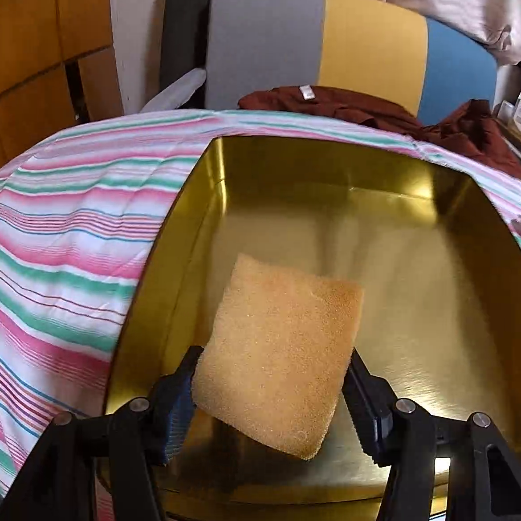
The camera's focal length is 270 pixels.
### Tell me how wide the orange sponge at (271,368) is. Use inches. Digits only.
2.0

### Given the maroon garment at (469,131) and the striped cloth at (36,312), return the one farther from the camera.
maroon garment

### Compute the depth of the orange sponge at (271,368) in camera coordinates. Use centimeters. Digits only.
9.2

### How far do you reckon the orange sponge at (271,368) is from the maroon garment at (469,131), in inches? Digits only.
40.3

